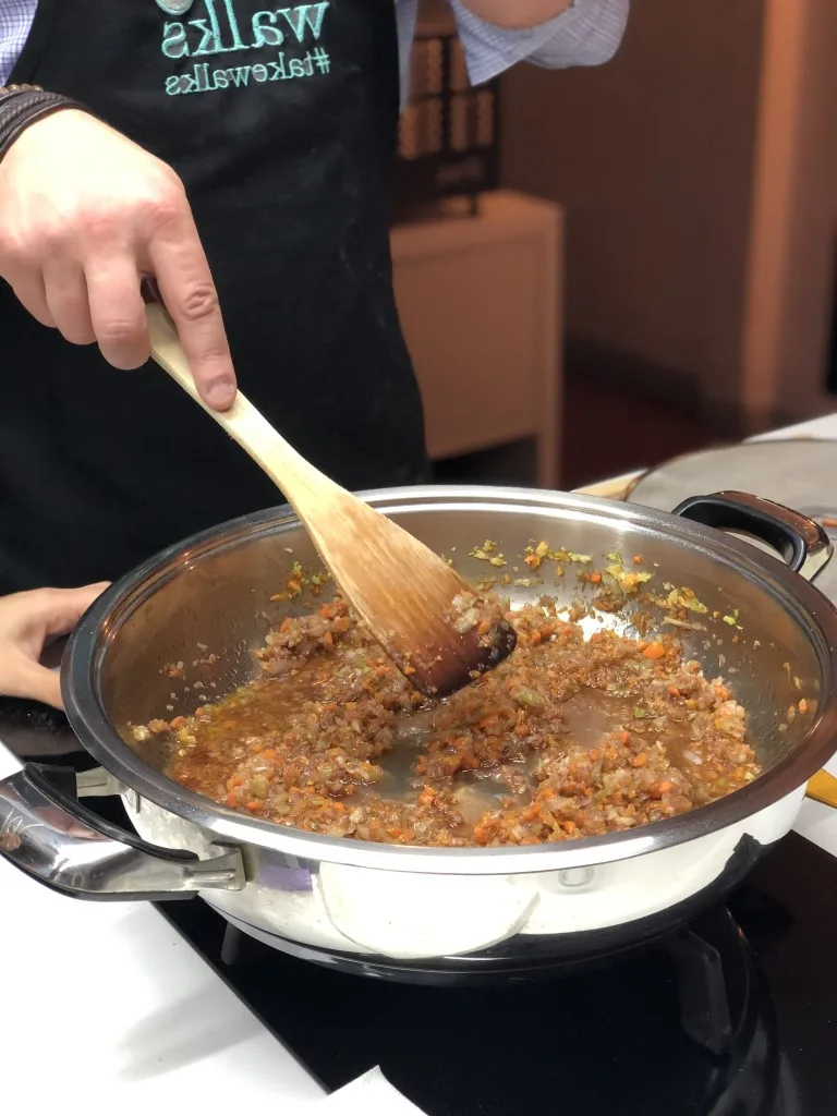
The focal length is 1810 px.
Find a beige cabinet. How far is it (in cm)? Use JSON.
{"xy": [485, 326], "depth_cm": 186.6}
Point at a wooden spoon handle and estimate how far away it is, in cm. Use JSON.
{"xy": [237, 416], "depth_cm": 80.6}
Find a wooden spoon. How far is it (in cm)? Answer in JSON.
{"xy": [366, 552], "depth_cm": 81.5}
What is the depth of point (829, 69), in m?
2.163
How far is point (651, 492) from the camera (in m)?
1.008
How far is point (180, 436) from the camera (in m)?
1.072
